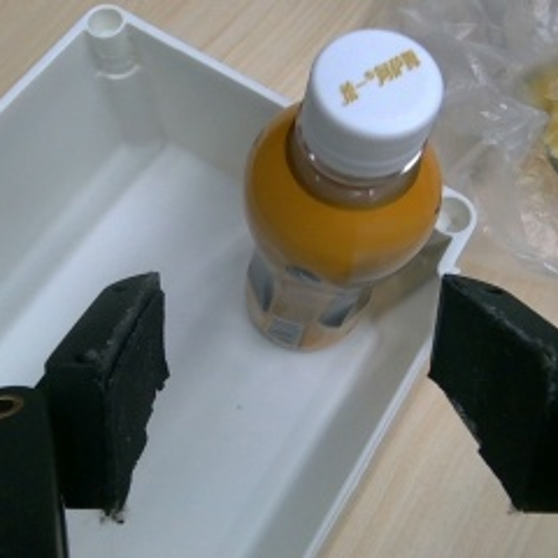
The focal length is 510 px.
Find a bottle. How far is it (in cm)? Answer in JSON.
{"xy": [342, 170], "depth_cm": 11.7}
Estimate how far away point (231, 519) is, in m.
0.235
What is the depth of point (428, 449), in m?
0.246
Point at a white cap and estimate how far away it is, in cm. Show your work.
Pixel: (373, 98)
Edge pixels: (347, 172), (394, 33)
Span in the image = √((394 − 347)² + (172 − 33)²) = 147 px
True span ≈ 3.2 cm
Distance = focal length × true span ÷ span in the image = 510 × 3.2 ÷ 147 = 11.1 cm
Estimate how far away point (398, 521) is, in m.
0.236
